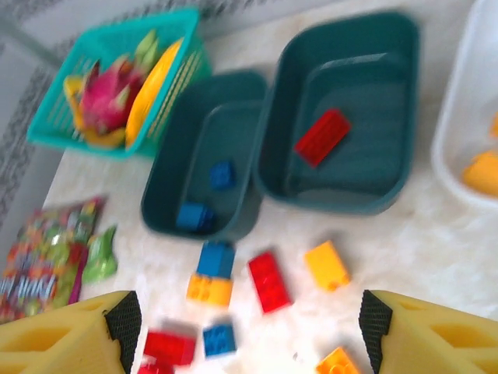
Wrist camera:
<question>If someone said the orange-yellow brick at (x=324, y=262) is to the right of the small blue brick at (x=216, y=255) in this photo, would they be wrong?</question>
<answer>No</answer>
<question>To keep clear of the orange-yellow brick at (x=324, y=262), should the operator jog the gripper to the right or left, as seen in the camera image?</question>
<answer>Left</answer>
